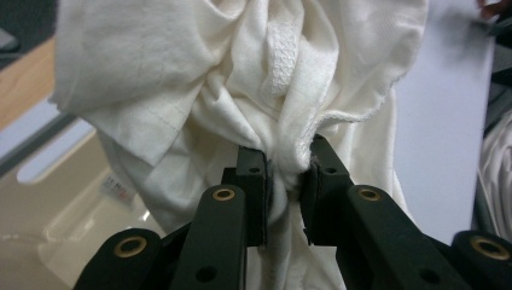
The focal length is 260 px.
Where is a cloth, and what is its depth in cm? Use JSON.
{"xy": [202, 76], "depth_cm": 10.0}
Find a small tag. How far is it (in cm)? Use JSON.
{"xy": [112, 187], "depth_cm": 26.6}
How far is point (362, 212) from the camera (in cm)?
6.5
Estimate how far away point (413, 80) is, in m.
0.395
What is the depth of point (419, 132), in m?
0.350
